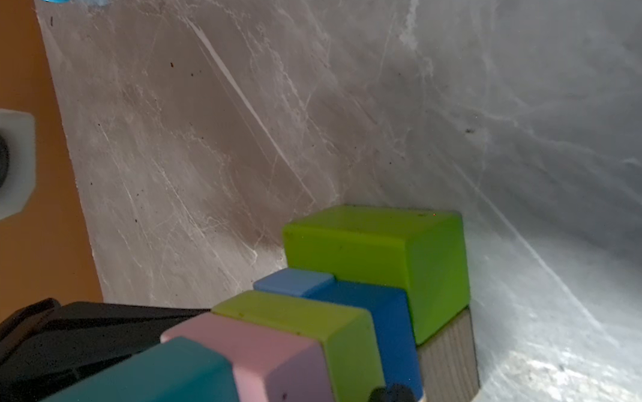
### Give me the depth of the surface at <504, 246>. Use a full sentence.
As far as I can tell, the surface at <504, 246> is 11.6 centimetres from the camera.

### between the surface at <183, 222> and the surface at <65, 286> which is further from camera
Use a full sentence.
Of the two, the surface at <183, 222> and the surface at <65, 286>, the farther is the surface at <65, 286>.

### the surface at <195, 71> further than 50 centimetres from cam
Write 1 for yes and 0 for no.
0

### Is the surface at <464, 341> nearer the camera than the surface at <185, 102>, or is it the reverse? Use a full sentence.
Of the surface at <464, 341> and the surface at <185, 102>, the lower depth value goes to the surface at <464, 341>.

